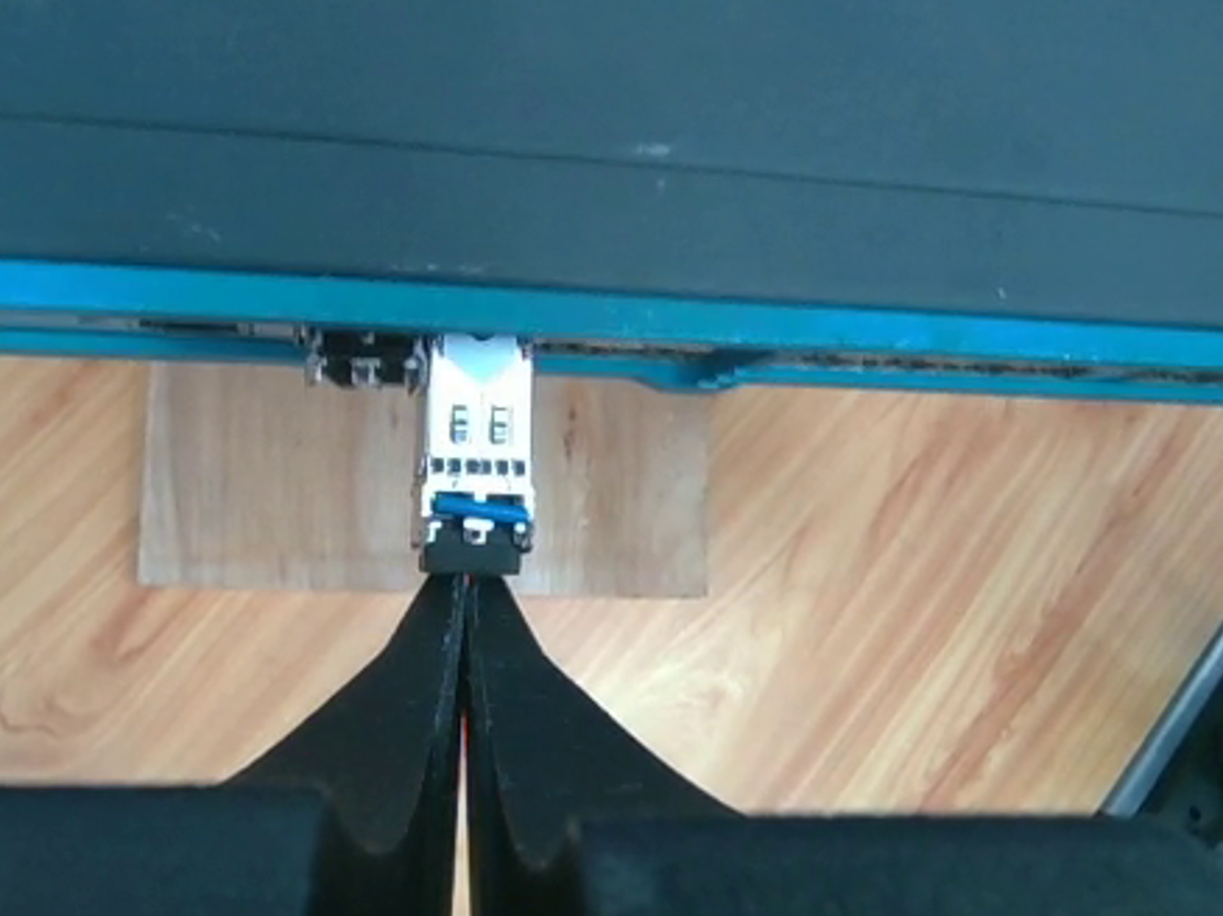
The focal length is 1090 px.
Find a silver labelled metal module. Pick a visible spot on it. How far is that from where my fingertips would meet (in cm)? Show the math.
Where the fingertips would meet: at (463, 591), depth ≈ 14.9 cm
Silver labelled metal module: at (473, 476), depth ≈ 13.2 cm
Forward = object depth - fingertip depth = 13.2 - 14.9 = -1.7 cm
Right of the fingertips ≈ 0.1 cm
Down from the fingertips ≈ -1.6 cm
Straight-line distance = √(forward² + right² + down²) = √((-1.7)² + 0.1² + (-1.6)²) = 2.3 cm
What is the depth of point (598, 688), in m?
0.438
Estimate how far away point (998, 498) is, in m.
0.491
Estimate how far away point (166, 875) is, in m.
0.032
